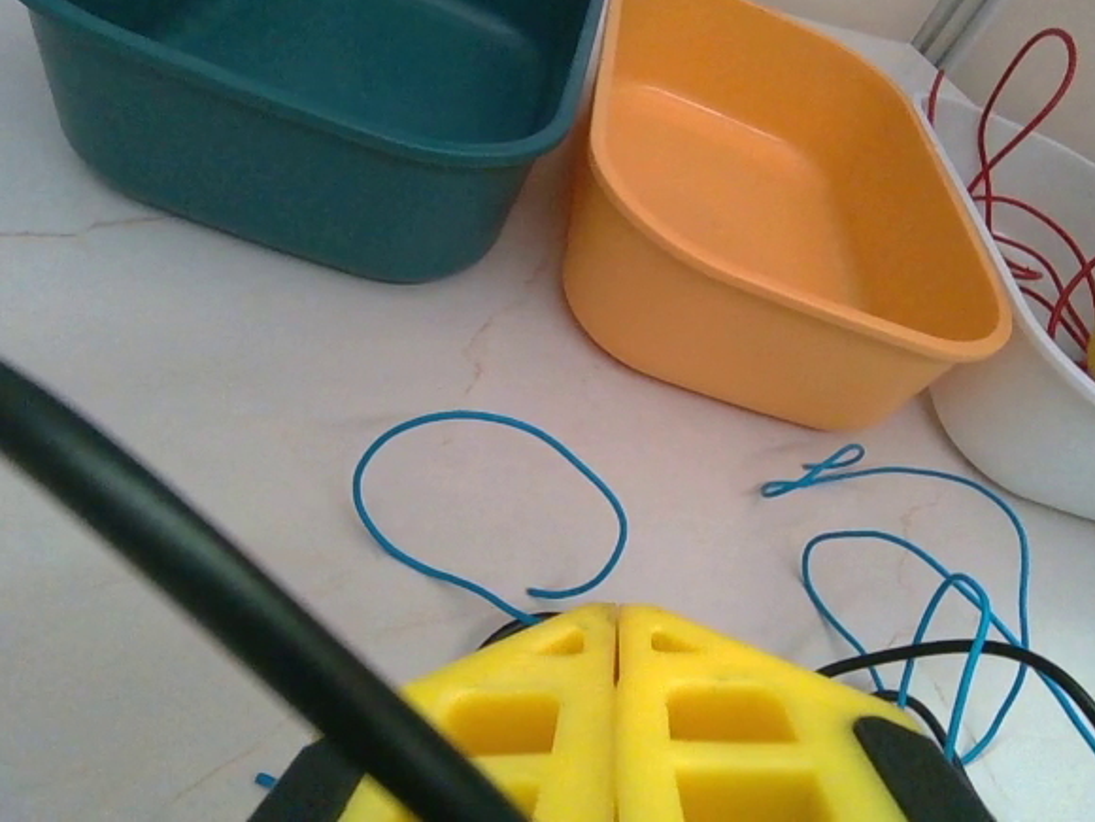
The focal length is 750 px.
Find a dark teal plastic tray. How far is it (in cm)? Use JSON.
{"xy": [336, 89], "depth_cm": 30.8}
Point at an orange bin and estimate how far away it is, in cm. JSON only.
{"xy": [778, 256], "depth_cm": 35.0}
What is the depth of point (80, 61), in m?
0.19
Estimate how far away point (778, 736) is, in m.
0.07
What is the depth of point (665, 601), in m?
0.21
